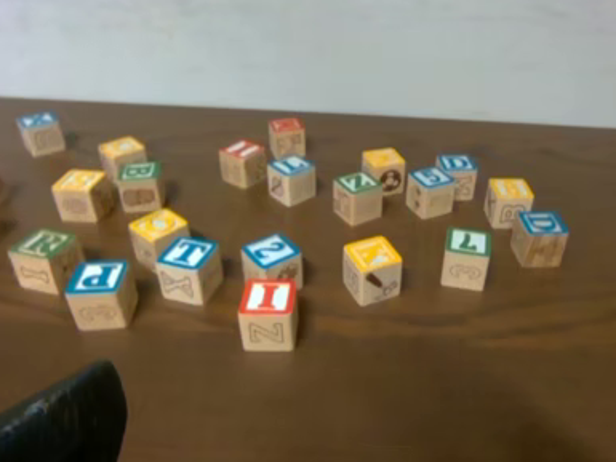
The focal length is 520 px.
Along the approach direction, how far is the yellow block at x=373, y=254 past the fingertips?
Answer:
around 22.3 cm
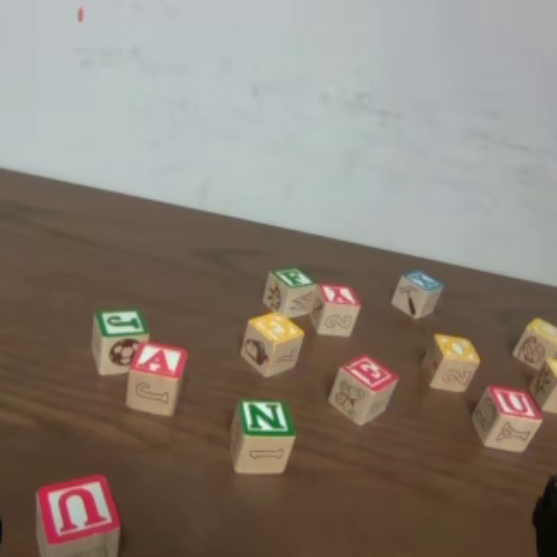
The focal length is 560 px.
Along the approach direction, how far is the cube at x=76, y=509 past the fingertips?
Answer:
around 10.6 cm
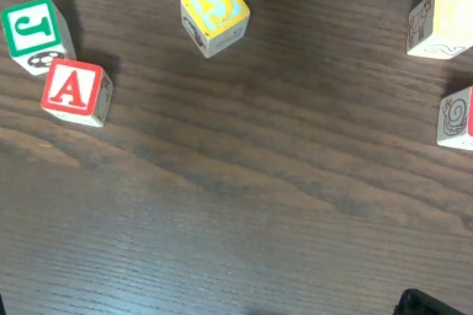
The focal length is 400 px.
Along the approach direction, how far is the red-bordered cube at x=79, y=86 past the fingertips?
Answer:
around 15.0 cm
